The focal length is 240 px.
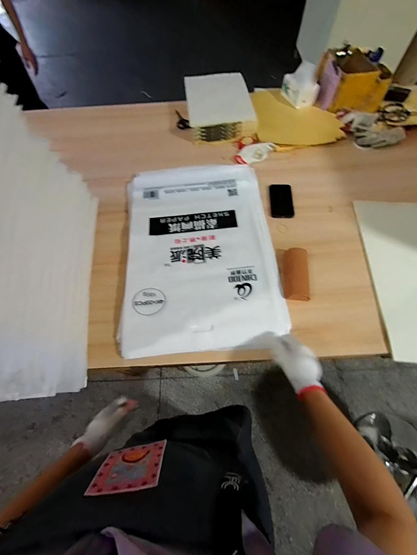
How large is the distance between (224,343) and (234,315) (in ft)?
0.257

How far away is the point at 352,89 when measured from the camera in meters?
0.911

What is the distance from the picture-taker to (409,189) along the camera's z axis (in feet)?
2.688

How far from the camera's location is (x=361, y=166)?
88.4cm

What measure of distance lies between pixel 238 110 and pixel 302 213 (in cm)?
50.7

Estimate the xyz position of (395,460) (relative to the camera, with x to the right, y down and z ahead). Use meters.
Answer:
(0.798, 0.779, 1.006)

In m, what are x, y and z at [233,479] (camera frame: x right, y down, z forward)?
(0.029, 0.238, 0.277)

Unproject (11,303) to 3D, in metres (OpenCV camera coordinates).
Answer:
(-0.339, 0.045, 0.406)

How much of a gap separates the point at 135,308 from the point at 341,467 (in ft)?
1.729

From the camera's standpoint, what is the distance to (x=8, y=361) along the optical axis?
1.257 ft

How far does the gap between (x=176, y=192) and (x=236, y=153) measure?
312mm

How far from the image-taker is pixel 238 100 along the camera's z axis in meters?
0.929

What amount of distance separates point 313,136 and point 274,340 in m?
0.835

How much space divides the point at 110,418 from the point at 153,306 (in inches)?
10.77

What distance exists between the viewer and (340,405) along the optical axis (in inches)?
47.51

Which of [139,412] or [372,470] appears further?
[139,412]

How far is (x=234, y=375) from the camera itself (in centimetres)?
130.1

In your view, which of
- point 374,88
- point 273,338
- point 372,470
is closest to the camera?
point 372,470

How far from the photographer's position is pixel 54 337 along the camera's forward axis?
1.607 ft

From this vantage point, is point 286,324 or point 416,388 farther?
point 416,388

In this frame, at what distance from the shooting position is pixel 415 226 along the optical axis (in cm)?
77.1

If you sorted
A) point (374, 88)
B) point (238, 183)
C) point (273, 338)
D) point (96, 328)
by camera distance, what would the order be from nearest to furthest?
point (273, 338)
point (96, 328)
point (238, 183)
point (374, 88)

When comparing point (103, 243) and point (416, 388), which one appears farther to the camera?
point (416, 388)
